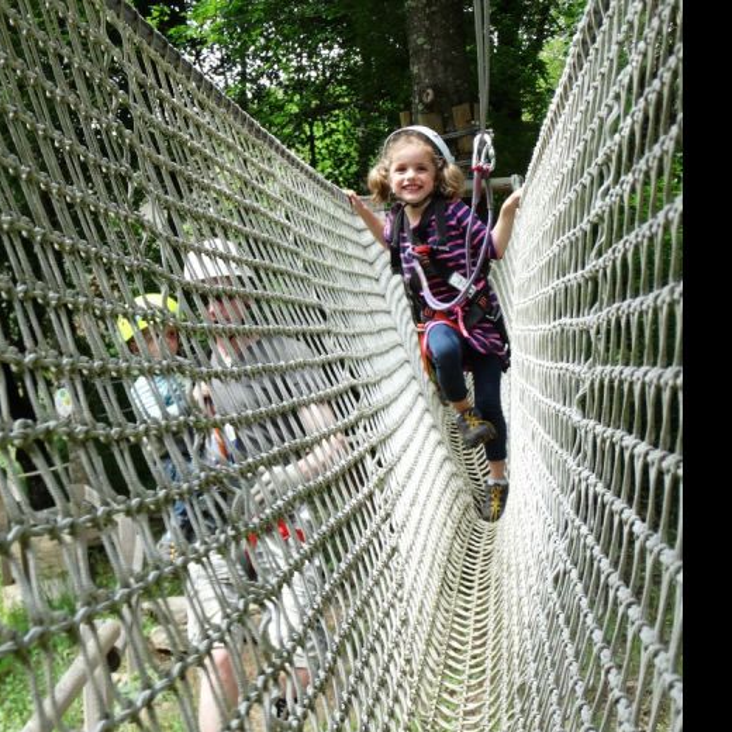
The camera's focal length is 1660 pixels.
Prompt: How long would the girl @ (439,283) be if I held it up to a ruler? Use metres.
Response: 1.07 meters

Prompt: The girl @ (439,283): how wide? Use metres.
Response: 0.26 meters

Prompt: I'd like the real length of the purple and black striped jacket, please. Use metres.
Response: 0.47 meters

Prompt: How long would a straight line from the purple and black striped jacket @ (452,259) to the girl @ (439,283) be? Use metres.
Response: 0.08 meters

